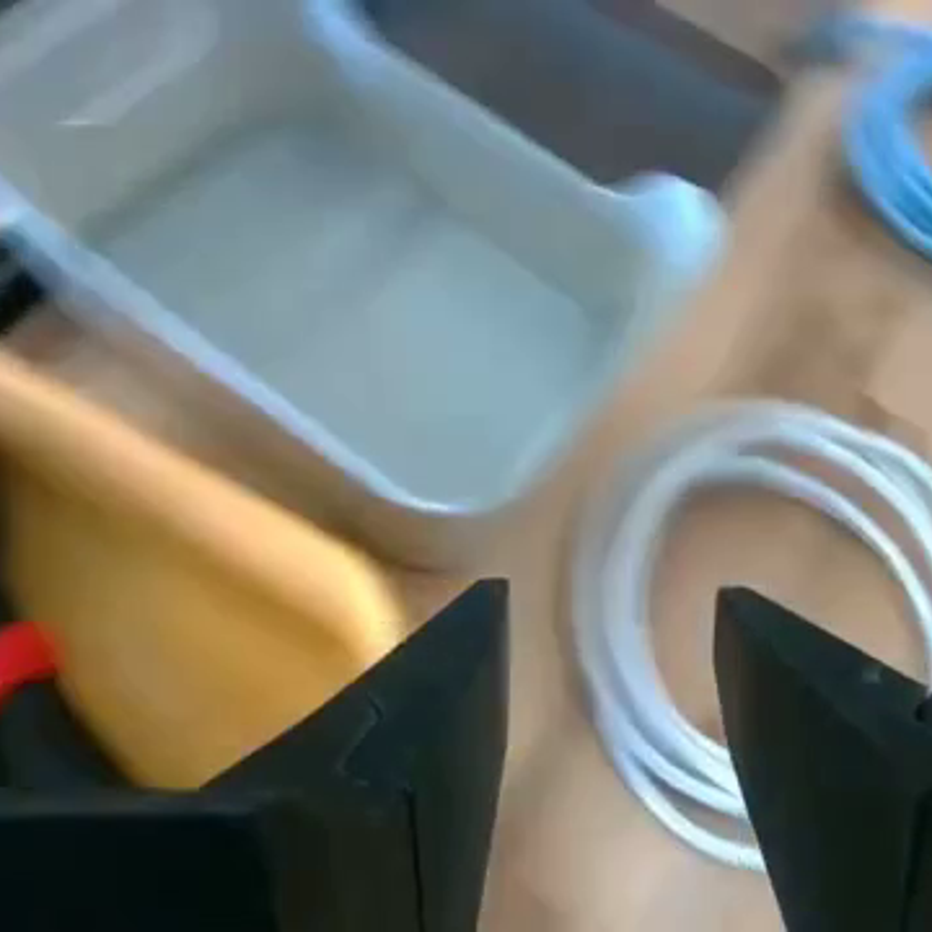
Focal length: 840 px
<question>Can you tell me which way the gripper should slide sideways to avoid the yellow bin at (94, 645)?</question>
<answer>Right.</answer>
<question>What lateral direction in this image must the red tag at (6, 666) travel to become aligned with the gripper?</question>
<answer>Right.</answer>
